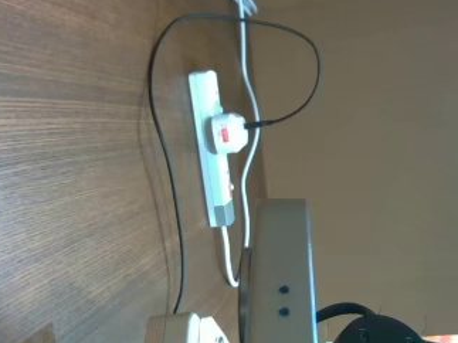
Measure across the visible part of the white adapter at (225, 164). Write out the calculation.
Physical span ≈ 19.5 cm
Endpoints: (212, 71), (233, 218)
Span in the image = √((233 - 212)² + (218 - 71)²) = 148 px
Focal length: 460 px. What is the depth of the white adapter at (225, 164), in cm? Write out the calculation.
Distance = focal length · physical span / span in the image = 460 · 19.5 / 148 = 60.6 cm
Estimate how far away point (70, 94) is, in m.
0.33
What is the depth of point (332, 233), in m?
1.01
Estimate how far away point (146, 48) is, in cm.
45.4
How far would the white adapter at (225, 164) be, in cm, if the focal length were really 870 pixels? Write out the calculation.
Distance = focal length · physical span / span in the image = 870 · 19.5 / 148 = 114.6 cm
